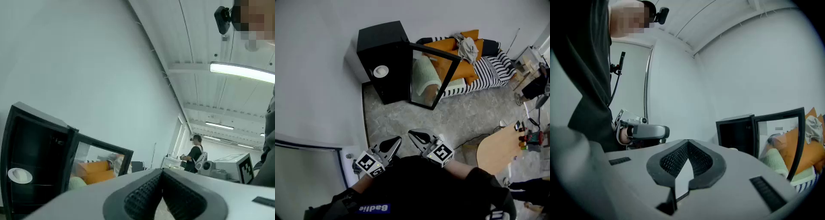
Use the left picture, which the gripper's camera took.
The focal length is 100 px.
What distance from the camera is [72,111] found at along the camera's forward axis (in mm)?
1030

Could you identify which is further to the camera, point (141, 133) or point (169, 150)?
point (169, 150)

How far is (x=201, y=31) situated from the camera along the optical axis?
4.264 feet

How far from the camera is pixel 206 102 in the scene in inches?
116.86

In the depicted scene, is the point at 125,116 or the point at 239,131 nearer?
the point at 125,116

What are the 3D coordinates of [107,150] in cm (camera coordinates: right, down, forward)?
(-19.3, 24.0, 59.7)

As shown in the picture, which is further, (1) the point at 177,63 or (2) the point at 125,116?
(1) the point at 177,63

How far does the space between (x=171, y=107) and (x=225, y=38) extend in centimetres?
225.0

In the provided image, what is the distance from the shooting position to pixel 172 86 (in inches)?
107.41

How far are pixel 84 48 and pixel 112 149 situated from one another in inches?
43.55

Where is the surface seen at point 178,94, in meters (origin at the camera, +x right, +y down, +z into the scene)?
(1.299, -0.510, 3.092)

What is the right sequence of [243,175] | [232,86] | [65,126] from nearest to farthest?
[243,175], [65,126], [232,86]

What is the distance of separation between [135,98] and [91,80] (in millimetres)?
799

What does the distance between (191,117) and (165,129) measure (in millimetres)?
2174

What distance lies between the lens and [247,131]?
2688 mm

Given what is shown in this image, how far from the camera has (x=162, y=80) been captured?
246.6 cm

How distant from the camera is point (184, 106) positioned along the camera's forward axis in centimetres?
361.4

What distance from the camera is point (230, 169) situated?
0.353 feet

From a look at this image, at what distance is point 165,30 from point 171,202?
2267 mm

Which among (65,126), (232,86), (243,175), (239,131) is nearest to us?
(243,175)

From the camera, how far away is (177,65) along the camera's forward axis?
2165mm

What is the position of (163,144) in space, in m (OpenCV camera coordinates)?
(0.748, 1.036, 2.834)

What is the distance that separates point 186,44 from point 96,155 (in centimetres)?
223.7
